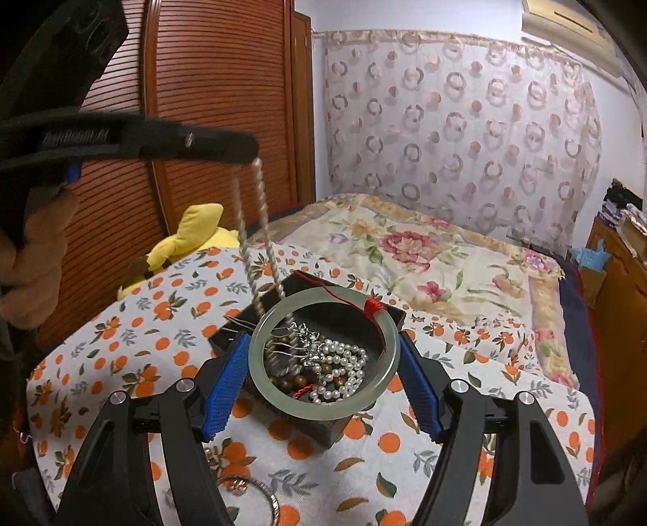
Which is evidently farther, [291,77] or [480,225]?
[480,225]

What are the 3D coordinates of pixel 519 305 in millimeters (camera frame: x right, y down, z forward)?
(682, 112, 656)

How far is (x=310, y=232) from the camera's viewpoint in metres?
1.014

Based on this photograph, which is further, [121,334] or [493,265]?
[493,265]

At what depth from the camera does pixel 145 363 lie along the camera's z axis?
0.227 metres

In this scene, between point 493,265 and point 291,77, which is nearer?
point 493,265

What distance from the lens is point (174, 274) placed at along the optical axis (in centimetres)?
37.5

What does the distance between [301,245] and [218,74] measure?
77.6cm

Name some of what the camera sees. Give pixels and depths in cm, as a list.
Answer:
- bed (121, 344): 24.4 cm

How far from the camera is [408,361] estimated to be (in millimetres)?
92

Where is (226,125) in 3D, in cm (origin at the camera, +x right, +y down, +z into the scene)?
(-37.8, -58.5, 80.8)

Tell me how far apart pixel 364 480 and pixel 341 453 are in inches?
1.23

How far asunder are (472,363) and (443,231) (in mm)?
1019

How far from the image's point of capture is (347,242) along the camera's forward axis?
101.5 cm

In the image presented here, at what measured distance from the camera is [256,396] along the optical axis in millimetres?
200

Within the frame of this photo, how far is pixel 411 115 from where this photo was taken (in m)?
1.527

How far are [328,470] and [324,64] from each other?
2.454 m

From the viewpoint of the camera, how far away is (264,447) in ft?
0.546
